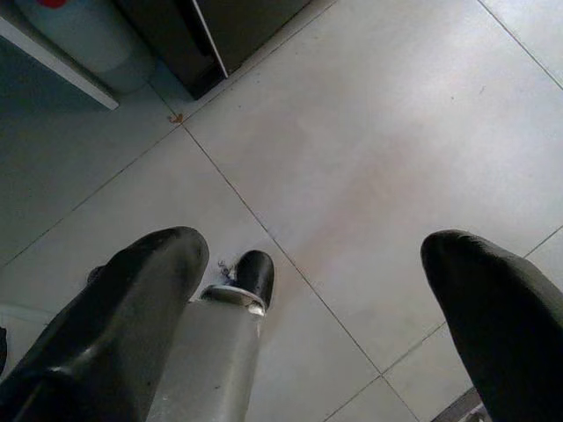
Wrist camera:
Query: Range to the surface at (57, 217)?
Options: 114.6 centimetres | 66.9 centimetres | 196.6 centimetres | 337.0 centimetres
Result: 66.9 centimetres
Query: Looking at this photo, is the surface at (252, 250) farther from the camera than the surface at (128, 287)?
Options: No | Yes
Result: Yes
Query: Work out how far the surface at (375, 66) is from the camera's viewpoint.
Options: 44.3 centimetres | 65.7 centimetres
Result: 65.7 centimetres
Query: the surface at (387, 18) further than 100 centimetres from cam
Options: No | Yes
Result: No
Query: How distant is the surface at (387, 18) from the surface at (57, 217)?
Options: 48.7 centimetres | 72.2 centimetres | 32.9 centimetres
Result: 72.2 centimetres
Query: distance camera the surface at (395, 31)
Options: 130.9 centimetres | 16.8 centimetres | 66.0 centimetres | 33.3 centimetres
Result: 66.0 centimetres
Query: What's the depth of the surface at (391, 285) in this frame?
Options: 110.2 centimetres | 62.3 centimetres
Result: 62.3 centimetres
